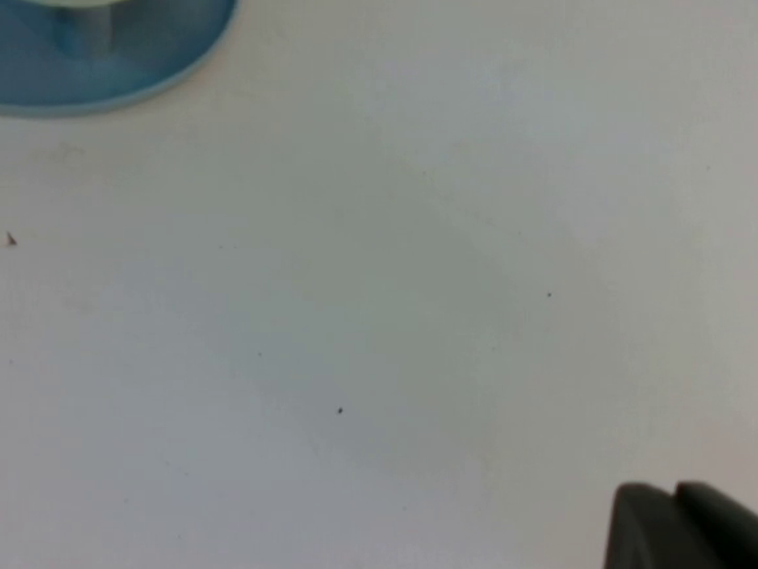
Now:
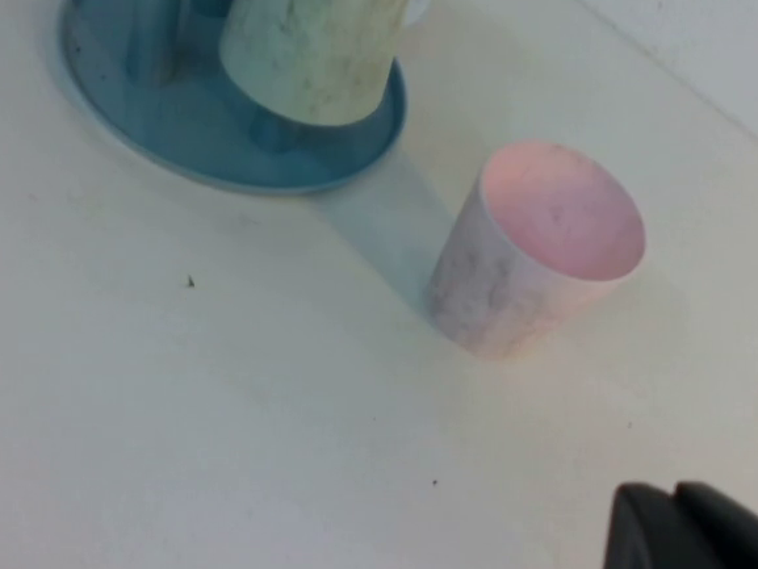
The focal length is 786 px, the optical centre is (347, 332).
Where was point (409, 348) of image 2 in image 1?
[296, 261]
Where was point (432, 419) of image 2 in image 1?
[336, 338]
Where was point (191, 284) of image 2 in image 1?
[11, 242]
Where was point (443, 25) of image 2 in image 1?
out of view
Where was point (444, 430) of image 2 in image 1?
[352, 347]
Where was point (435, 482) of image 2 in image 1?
[351, 410]
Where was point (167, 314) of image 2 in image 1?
out of view
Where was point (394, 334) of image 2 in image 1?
[276, 248]
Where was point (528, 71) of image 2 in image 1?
out of view
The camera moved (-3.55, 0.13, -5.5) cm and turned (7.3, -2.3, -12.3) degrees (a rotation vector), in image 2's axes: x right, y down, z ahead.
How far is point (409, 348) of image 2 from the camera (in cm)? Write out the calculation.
Same point in image 1: (296, 261)
Lens distortion: small
Corrected for the turn = (296, 261) rotated by (-7.3, 2.3, 12.3) degrees = (333, 355)
Disparity in x = 333 - 409 = -76 px
Pixels from centre = 333 - 347 = -14 px
Depth = (focal length * move right - pixels from centre * move ahead) / disparity = (786 * (-3.55) - (-14) * (-5.5)) / (-76) = (-2790.3 - 77) / (-76) = -2867.3 / (-76) = 37.7 cm
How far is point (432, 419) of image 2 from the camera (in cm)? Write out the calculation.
Same point in image 1: (336, 338)
Lens distortion: small
Corrected for the turn = (336, 338) rotated by (-7.3, 2.3, 12.3) degrees = (356, 439)
Disparity in x = 356 - 432 = -76 px
Pixels from centre = 356 - 347 = 9 px
Depth = (focal length * move right - pixels from centre * move ahead) / disparity = (786 * (-3.55) - 9 * (-5.5)) / (-76) = (-2790.3 - (-49.5)) / (-76) = -2740.8 / (-76) = 36.1 cm
